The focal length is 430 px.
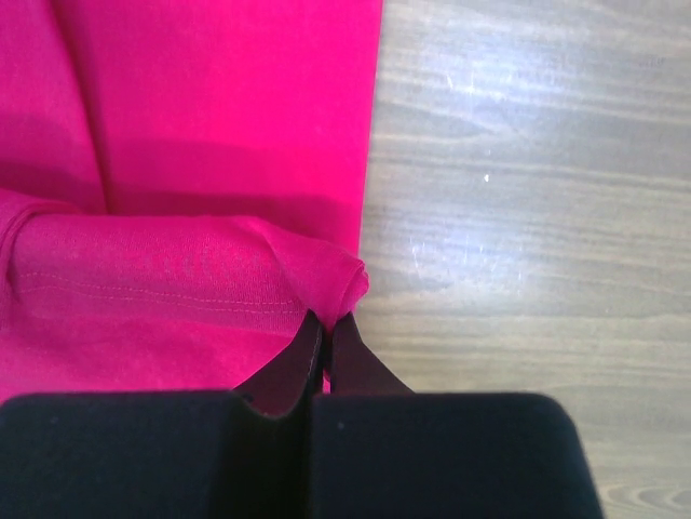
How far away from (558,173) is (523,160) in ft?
0.058

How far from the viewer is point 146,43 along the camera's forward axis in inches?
6.24

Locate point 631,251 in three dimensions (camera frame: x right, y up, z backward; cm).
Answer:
(13.5, 0.5, -20.1)

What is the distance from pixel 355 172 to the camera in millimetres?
179

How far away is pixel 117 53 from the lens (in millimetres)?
159

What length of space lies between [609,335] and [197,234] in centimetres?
20.8

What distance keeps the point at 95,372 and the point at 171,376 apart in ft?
0.101

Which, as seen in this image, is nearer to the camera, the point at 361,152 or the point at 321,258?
the point at 321,258

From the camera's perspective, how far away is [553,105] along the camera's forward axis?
0.571 feet

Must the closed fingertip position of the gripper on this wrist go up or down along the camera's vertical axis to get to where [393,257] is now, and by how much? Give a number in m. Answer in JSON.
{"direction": "up", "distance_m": 0.021}

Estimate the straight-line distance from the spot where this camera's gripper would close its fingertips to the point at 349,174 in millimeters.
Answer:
64

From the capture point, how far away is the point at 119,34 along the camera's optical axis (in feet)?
0.516

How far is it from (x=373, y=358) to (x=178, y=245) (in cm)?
8.2

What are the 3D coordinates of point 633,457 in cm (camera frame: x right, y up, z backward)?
(17.3, -11.8, -25.6)

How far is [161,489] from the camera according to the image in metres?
0.030

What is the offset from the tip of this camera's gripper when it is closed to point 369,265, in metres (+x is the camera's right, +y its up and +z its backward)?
(0.016, 0.018, -0.053)

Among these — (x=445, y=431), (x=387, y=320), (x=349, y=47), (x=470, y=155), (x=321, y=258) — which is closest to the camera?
(x=445, y=431)

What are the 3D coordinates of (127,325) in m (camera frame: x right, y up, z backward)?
(-0.086, -0.025, -0.167)

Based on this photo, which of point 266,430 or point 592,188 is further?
point 592,188

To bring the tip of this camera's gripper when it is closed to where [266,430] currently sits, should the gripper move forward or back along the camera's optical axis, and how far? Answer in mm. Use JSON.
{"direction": "back", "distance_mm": 105}

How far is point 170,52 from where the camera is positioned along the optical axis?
0.524ft

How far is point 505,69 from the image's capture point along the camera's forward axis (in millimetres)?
168

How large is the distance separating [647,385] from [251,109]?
0.820ft

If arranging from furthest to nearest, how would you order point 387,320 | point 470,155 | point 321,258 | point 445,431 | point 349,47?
point 387,320 → point 470,155 → point 349,47 → point 321,258 → point 445,431

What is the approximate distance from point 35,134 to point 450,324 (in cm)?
20.0

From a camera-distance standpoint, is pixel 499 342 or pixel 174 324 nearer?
pixel 174 324

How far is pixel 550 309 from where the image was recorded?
0.700 feet
